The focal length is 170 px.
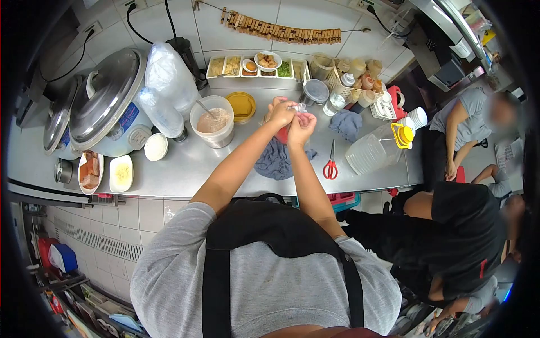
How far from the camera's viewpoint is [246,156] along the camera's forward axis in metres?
0.39

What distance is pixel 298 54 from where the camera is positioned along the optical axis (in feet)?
2.10

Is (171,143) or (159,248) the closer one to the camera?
(159,248)

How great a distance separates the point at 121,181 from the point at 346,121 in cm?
101.0

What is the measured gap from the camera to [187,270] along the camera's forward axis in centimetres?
14.9

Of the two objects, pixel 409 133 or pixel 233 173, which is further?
pixel 409 133

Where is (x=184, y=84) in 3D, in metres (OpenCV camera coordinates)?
(-0.296, -0.279, 0.469)

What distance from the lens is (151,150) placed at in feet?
1.72

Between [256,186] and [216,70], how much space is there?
1.659ft

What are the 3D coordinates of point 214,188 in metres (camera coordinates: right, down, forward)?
(-0.121, 0.040, 0.341)

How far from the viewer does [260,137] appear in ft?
1.38

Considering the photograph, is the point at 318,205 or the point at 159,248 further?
the point at 318,205

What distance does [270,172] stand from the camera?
0.61m

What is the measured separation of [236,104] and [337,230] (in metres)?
0.58

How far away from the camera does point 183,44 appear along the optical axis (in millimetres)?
446

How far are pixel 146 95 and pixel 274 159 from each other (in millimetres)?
475

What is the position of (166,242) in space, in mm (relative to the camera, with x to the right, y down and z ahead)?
(-137, 93, 174)

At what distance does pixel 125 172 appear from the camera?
1.734 feet

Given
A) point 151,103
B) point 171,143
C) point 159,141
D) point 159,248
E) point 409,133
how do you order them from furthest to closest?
point 171,143
point 159,141
point 409,133
point 151,103
point 159,248

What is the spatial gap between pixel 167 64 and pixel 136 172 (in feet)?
1.49

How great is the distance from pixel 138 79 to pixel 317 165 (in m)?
0.73

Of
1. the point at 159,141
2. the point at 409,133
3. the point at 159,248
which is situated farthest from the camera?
the point at 159,141

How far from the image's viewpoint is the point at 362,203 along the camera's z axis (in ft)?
4.93
